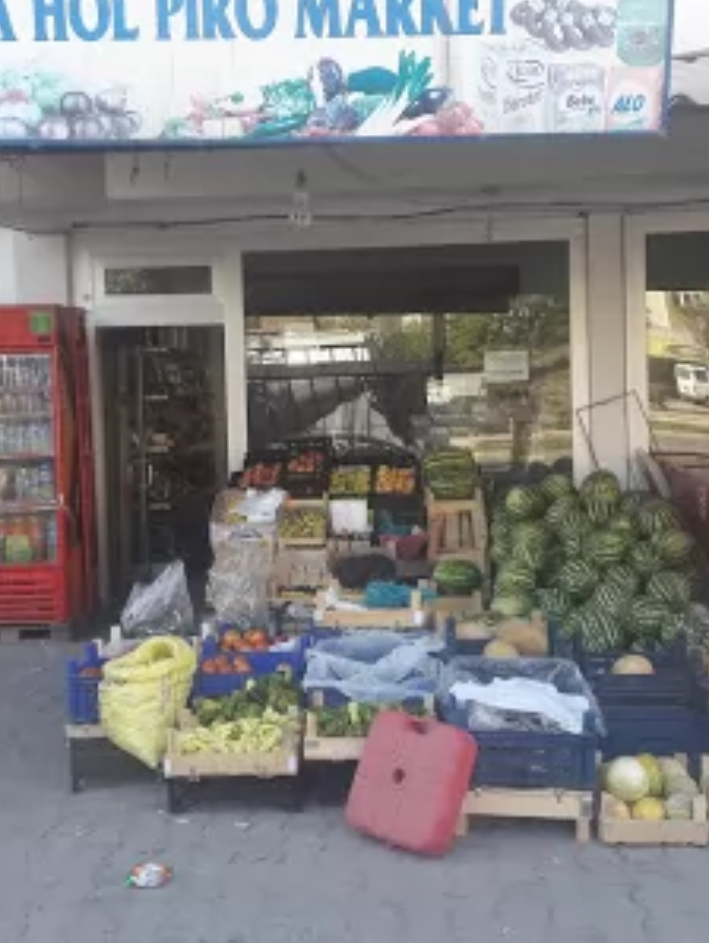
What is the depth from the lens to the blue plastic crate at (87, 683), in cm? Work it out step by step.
Edges: (86, 642), (81, 724)
Physical span parallel to the image plane ≈ 37.7 cm
Span in pixels = √((86 − 81)² + (724 − 642)²) = 82 px
Focal length ≈ 1450 px
Distance from the camera = focal length × physical span ÷ span in pixels = 1450 × 37.7 ÷ 82 = 666.6 cm
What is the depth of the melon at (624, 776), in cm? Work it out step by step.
Edges: (603, 779), (651, 779)
Physical span parallel to the image plane ≈ 19.4 cm
Span in pixels = 651 − 603 = 48 px
Distance from the camera = focal length × physical span ÷ span in pixels = 1450 × 19.4 ÷ 48 = 586.0 cm
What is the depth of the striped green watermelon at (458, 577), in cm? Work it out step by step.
Edges: (432, 577), (483, 577)
Physical span parallel to the image plane ≈ 31.0 cm
Span in pixels = 483 − 432 = 51 px
Distance from the camera = focal length × physical span ÷ span in pixels = 1450 × 31.0 ÷ 51 = 881.4 cm
